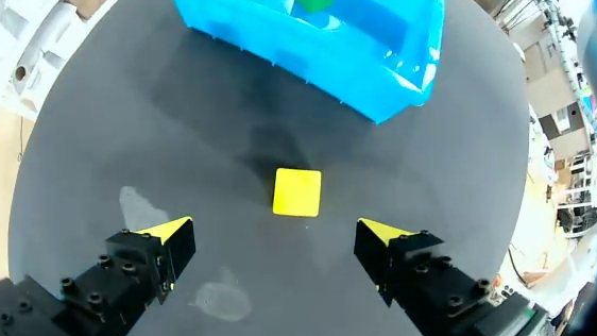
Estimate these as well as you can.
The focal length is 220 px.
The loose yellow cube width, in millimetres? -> 31 mm
